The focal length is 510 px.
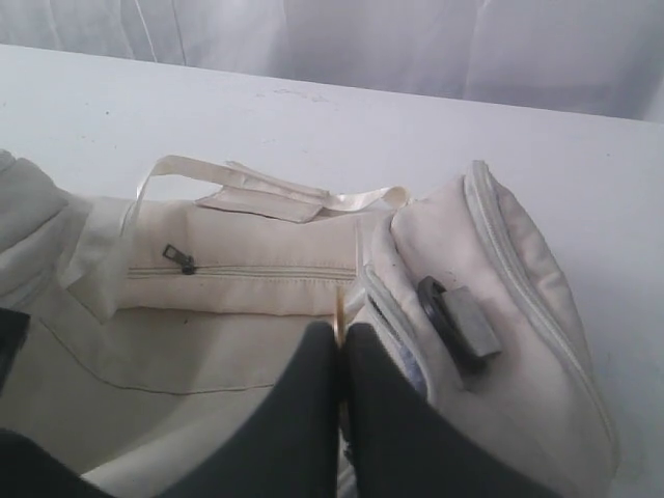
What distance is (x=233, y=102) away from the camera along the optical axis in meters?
0.651

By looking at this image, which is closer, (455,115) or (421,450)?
(421,450)

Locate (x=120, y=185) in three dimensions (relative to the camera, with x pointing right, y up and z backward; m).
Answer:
(-0.221, 0.043, -0.540)

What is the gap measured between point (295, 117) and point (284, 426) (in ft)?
1.895

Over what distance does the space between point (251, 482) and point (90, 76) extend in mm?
738

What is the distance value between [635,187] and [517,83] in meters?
0.216

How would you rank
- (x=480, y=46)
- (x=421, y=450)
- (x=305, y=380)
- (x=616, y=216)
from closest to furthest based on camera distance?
(x=421, y=450), (x=305, y=380), (x=616, y=216), (x=480, y=46)

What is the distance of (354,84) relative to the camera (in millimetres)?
729

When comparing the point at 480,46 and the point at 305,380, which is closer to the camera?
the point at 305,380

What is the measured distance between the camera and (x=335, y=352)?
0.103 meters

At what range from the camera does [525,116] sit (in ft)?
2.087

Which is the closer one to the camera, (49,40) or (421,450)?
(421,450)

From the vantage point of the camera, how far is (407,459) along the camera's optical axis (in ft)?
0.217

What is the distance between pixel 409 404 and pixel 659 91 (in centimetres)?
73.7

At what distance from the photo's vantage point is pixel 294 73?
2.403ft

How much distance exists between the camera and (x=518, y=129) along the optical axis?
2.026ft

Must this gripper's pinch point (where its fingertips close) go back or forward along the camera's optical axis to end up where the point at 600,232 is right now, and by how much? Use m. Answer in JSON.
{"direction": "forward", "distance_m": 0.383}

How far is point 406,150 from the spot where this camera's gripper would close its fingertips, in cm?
48.9

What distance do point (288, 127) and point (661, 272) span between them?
0.413m

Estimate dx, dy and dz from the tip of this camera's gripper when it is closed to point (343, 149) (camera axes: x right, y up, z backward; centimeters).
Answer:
(1.3, 12.1, -46.5)

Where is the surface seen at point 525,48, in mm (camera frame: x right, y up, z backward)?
(244, 224, -649)

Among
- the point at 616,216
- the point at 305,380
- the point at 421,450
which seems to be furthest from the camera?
the point at 616,216

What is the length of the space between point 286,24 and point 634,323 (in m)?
0.525

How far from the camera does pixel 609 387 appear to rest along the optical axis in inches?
15.46

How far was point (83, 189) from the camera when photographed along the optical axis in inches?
21.07

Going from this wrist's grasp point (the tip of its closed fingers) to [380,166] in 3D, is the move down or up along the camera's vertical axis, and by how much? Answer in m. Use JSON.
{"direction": "up", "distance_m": 0.100}

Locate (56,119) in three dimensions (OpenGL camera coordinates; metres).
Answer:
(-0.329, 0.127, -0.619)
